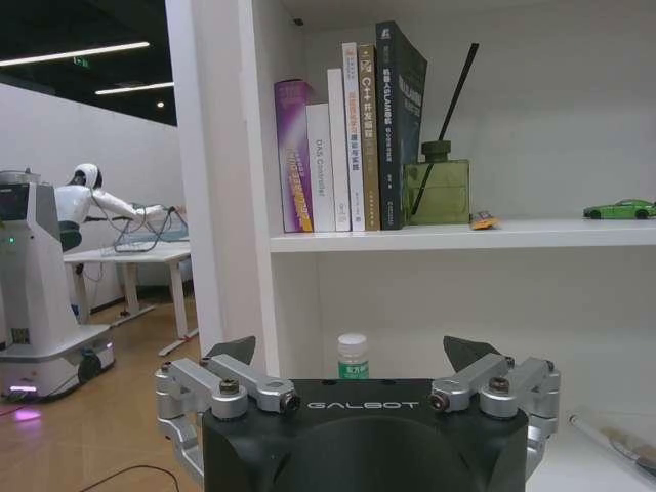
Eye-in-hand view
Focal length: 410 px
Looking at the spot at column 23, row 217 and the spot at column 466, row 320, the camera sits closer to the spot at column 466, row 320.
From where the picture was taken, the spot at column 289, row 22 is about 62.0 centimeters away.
Of the spot at column 152, row 98 and the spot at column 624, row 140, the camera is farther from the spot at column 152, row 98.
Seen from the camera, the spot at column 67, row 163 lies at a depth of 382.3 centimeters.
The camera sees the spot at column 491, row 86 at a depth of 65.2 centimeters.
Straight-line distance, the spot at column 491, row 86 to the spot at column 289, row 22: 33.7 centimeters.
